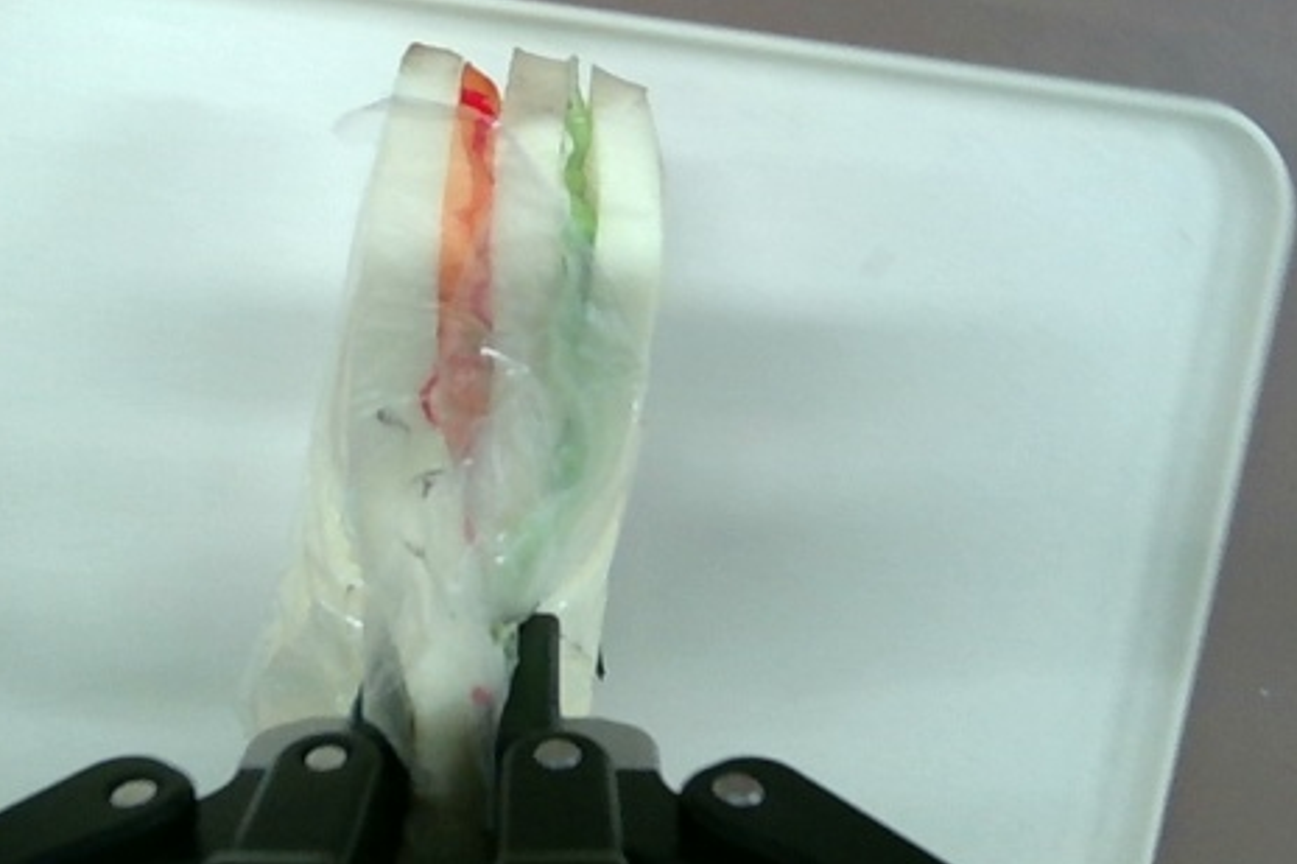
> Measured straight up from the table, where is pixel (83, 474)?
Its height is 0.0 cm.
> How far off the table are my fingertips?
The tips are 13.6 cm up.
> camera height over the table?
It's 29.0 cm up.
